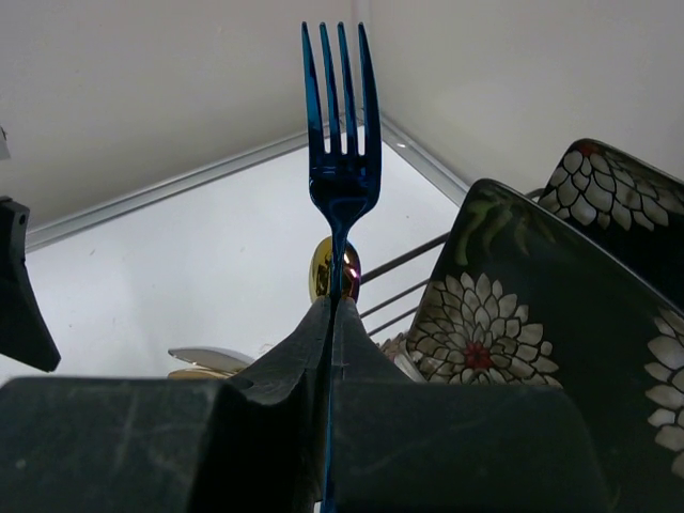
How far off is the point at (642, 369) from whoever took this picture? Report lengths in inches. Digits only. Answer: 8.5
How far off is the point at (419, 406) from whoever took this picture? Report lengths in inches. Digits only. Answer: 1.3
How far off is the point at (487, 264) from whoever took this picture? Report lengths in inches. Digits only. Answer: 11.3
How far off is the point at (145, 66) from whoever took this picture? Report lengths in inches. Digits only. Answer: 22.7
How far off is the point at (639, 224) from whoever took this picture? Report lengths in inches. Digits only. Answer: 10.8
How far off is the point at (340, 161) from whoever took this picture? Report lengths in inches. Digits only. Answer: 5.3
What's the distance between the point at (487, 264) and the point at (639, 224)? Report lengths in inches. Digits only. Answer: 4.0
